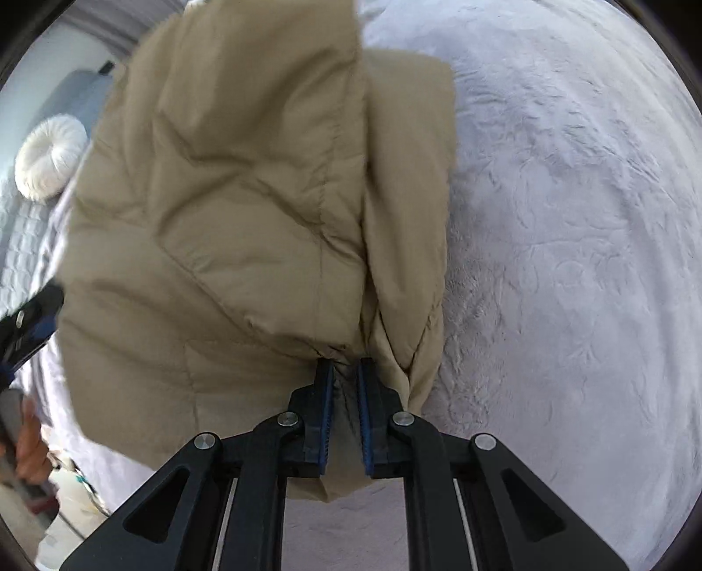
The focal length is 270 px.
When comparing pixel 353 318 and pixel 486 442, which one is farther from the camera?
pixel 353 318

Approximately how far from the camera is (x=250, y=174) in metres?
0.100

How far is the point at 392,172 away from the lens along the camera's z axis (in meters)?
0.092

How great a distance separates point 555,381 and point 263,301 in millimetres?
139

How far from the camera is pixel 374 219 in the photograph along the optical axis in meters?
0.096

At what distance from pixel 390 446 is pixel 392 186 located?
8.8 centimetres

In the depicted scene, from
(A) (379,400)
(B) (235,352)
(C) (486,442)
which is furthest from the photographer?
(B) (235,352)

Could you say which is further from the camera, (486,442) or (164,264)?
(164,264)

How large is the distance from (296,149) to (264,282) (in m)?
0.054

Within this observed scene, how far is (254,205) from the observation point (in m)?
0.100

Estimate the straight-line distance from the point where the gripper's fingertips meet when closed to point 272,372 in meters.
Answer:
0.039

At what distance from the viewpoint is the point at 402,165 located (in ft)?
0.302

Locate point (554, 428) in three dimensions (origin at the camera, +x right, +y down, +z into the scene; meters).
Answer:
(0.104, 0.065, 0.091)

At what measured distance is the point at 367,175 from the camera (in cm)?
9.6

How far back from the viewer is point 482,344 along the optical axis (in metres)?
0.114

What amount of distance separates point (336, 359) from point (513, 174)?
139 mm

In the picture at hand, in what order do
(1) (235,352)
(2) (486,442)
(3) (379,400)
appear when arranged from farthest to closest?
(1) (235,352) > (3) (379,400) > (2) (486,442)

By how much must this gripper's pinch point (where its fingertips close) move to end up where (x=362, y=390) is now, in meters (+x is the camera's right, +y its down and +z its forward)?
(0.005, -0.004, -0.038)

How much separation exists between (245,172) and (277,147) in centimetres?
1.8

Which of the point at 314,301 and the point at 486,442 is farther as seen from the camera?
the point at 314,301

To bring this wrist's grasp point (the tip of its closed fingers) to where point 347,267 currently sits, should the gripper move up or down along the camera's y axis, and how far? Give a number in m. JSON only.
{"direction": "up", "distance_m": 0.048}

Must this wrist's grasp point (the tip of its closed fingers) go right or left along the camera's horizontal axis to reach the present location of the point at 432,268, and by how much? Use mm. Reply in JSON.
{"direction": "right", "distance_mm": 33}

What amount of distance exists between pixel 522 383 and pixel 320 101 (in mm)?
155

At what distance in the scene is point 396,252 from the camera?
0.096m

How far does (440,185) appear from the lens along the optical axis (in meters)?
0.096

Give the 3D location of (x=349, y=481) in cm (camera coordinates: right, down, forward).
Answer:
(0.2, 8.0, 9.7)

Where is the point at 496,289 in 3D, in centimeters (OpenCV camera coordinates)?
(7.4, -0.4, 11.6)
